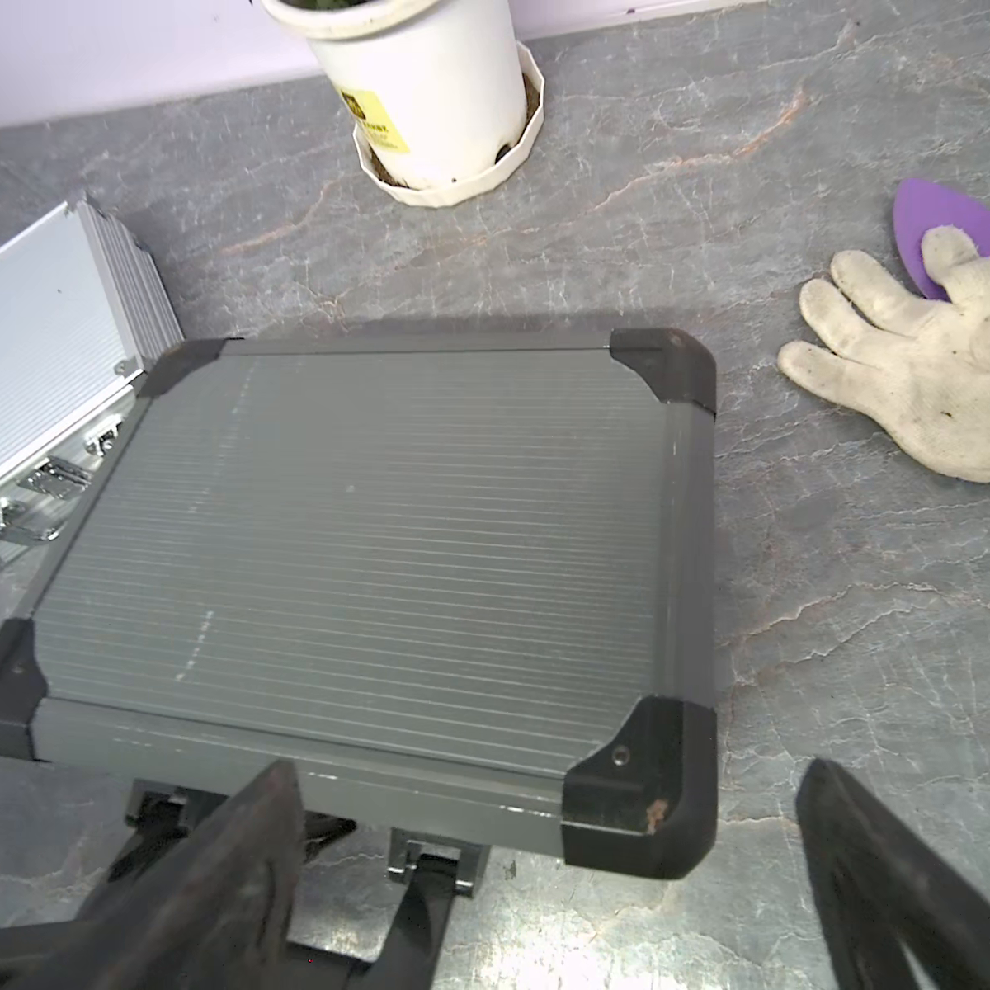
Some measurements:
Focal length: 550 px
The depth at the dark grey case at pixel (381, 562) is 0.251 m.
